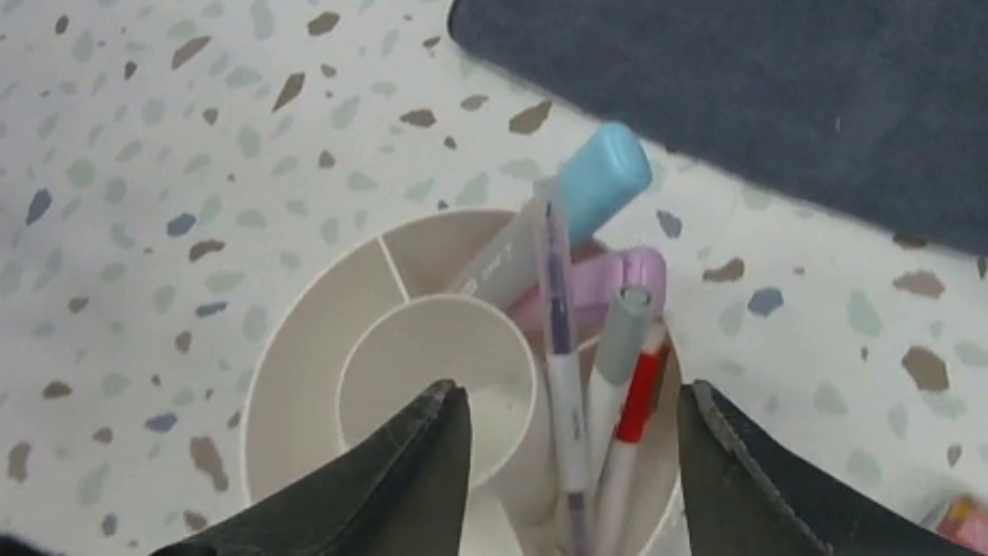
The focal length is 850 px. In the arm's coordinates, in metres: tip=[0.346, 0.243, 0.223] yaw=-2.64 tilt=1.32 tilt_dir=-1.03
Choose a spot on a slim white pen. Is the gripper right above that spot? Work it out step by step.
Slim white pen: pixel (615, 490)
Going straight down, the gripper lands at: (639, 528)
Offset right in the image ≈ -0.007 m
Offset up in the image ≈ 0.012 m
Image right, in the arm's axes = (cos(yaw), sin(yaw)) = (cos(-2.64), sin(-2.64)) = (-0.877, -0.481)
Image up, in the arm's axes = (-sin(yaw), cos(yaw)) = (0.481, -0.877)
Move = offset right × image right + offset up × image up = -0.007 × (-0.877, -0.481) + 0.012 × (0.481, -0.877) = (0.012, -0.007) m
Goal = tip + move = (0.346, 0.243) + (0.012, -0.007) = (0.358, 0.236) m
Distance to move = √(0.012² + (-0.007)²) = 0.014 m
Lined up (within 0.02 m)? 0.014 < 0.02, so yes
